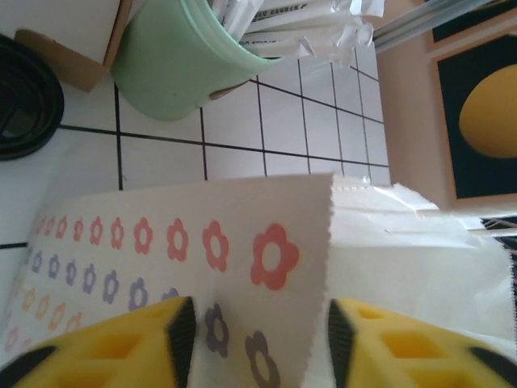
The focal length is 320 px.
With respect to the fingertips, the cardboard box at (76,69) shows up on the left side of the frame.
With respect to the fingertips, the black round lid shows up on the left side of the frame.
